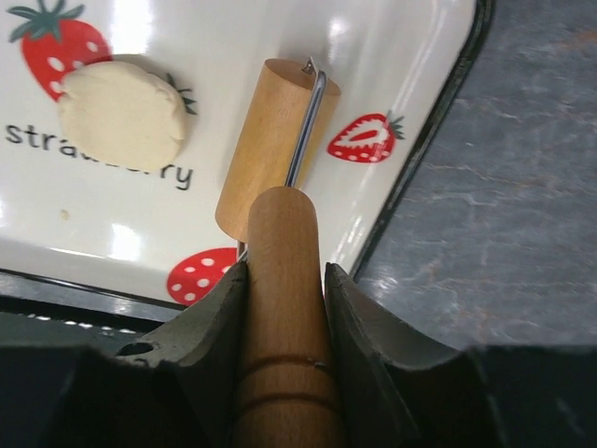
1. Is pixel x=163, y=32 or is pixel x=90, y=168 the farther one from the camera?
pixel x=90, y=168
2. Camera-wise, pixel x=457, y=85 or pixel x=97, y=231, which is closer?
pixel x=457, y=85
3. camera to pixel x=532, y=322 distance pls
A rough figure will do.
about 13 inches
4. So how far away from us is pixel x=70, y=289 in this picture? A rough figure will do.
about 12 inches
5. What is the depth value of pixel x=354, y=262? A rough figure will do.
about 12 inches
